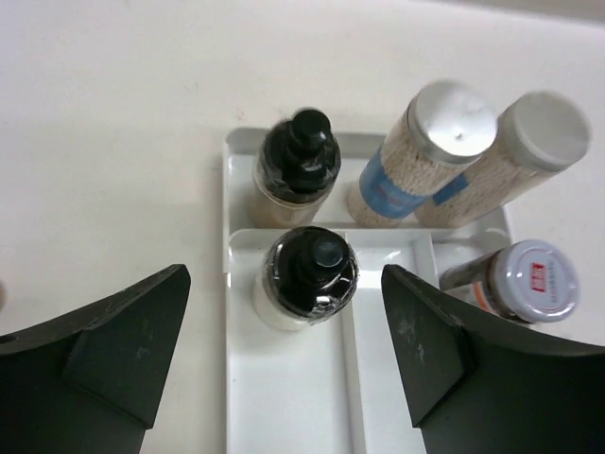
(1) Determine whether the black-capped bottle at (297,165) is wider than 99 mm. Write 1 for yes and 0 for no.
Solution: 0
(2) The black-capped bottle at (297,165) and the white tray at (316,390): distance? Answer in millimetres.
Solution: Somewhere around 188 mm.
